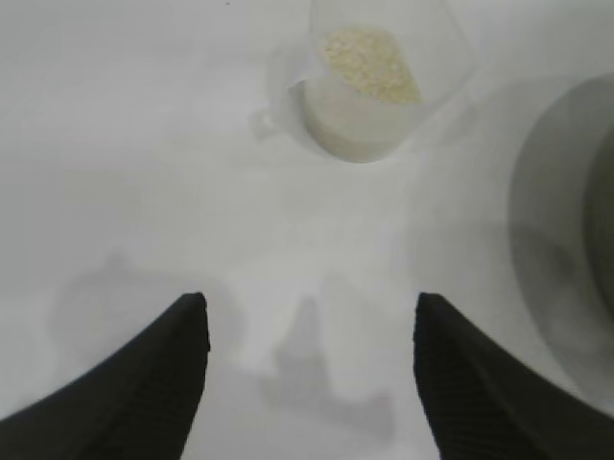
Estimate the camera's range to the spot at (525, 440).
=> approx. 67 mm
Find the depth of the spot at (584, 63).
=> approx. 304 mm
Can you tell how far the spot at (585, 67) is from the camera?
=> approx. 304 mm
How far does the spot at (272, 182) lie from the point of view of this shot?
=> approx. 261 mm
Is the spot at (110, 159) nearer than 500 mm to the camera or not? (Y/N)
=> Y
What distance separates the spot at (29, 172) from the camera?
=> approx. 247 mm
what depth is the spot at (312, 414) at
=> approx. 233 mm
